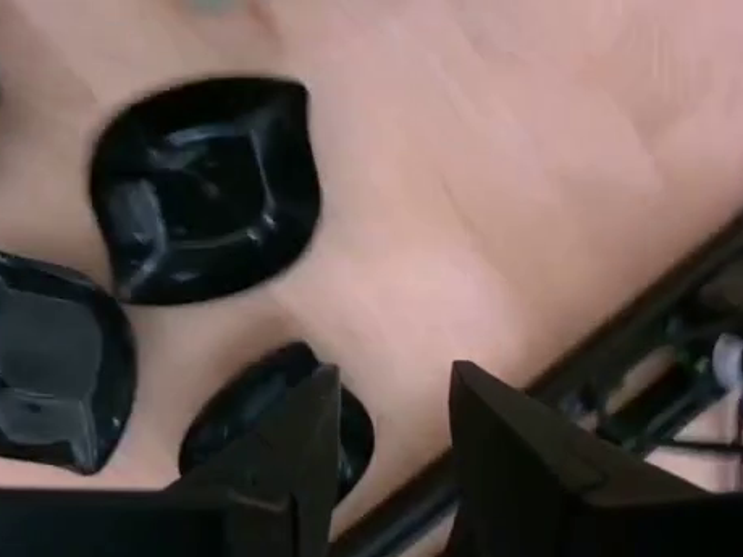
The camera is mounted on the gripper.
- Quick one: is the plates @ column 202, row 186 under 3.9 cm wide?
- nope
